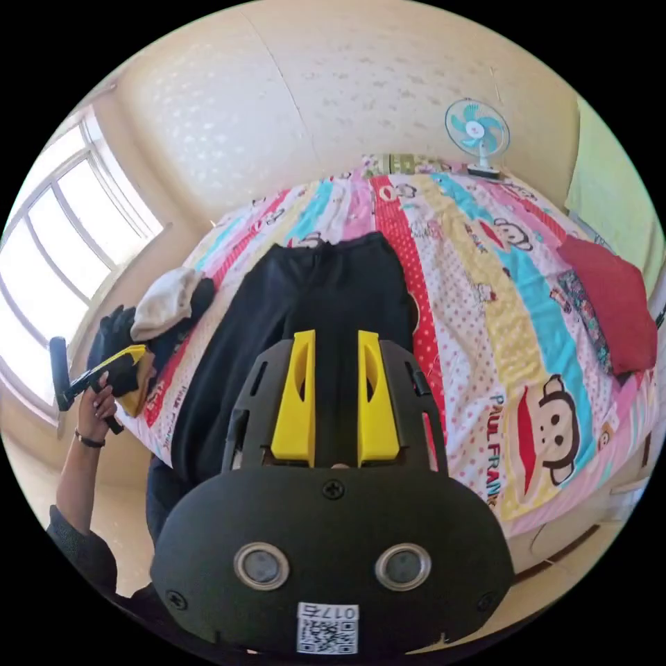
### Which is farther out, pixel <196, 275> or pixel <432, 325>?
Pixel <196, 275>

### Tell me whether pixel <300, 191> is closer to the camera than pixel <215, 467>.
No

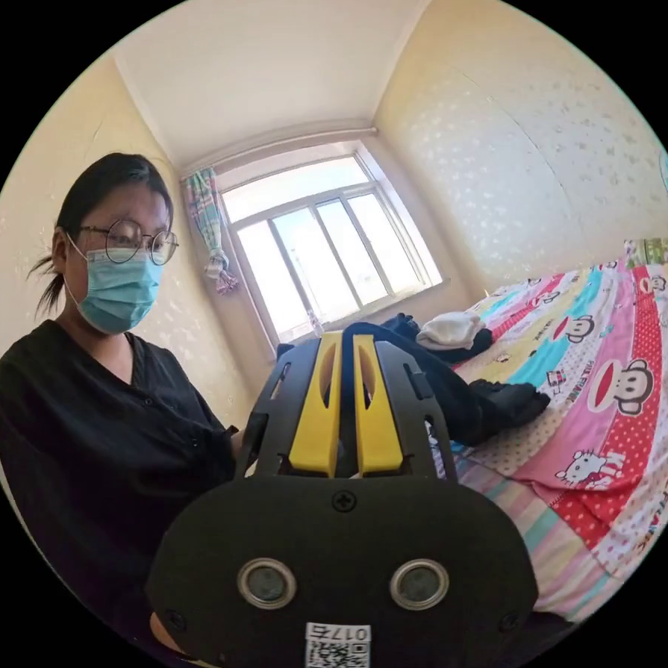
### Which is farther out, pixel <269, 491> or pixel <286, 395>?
Pixel <286, 395>

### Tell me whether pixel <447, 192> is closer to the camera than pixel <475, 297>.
Yes

